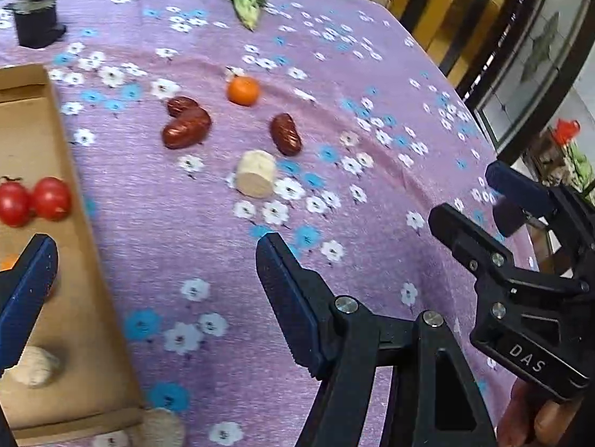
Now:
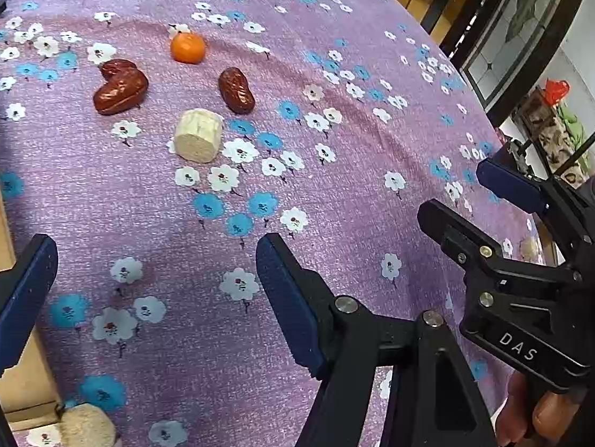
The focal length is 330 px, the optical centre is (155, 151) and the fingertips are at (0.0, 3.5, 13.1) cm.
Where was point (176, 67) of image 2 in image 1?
[232, 108]
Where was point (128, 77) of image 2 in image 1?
[195, 115]
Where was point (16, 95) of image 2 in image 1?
[83, 121]
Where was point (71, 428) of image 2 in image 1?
[147, 429]
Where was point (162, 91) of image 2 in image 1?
[221, 130]
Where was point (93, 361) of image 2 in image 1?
[162, 370]
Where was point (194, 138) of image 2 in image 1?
[255, 176]
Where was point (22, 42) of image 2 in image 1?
[87, 70]
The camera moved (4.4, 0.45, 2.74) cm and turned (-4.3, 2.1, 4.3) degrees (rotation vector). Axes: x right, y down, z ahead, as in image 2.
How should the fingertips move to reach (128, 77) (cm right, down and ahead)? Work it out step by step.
Same point in image 1: (195, 115)
Lens distortion: small
With the camera's turn undone = (195, 115) rotated by (4.3, -2.1, -4.3) degrees = (179, 87)
Shift in x = 179 - 128 = 51 px
Pixels from centre = 179 - 155 = 24 px
Depth = (focal length · move right - pixels from centre · move ahead) / shift = (330 · 4.4 - 24 · 2.74) / 51 = (1452 - 65.76) / 51 = 1386.24 / 51 = 27.2 cm
Right of the camera = (x - centre x) · depth / focal length = (128 - 155) · 27.2 / 330 = -2.2 cm
Down from the camera = (y - centre y) · depth / focal length = (77 - 151) · 27.2 / 330 = -6.1 cm
From the fingertips = (right, down, depth) - fingertips = (-2.2, -6.1, 27.2) - (0.0, 3.5, 13.1) = (-2.2, -9.6, 14.1) cm
Would the fingertips close on that exact spot? no
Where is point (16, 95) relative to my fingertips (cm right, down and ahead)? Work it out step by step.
Same point in image 1: (83, 121)
Lens distortion: too large to triangulate
Depth ≈ 27.8 cm
Right of the camera ≈ -12.7 cm
Down from the camera ≈ -5.1 cm
From the fingertips = (right, down, depth) - fingertips = (-12.7, -5.1, 27.8) - (0.0, 3.5, 13.1) = (-12.7, -8.6, 14.7) cm
Would the fingertips close on that exact spot? no
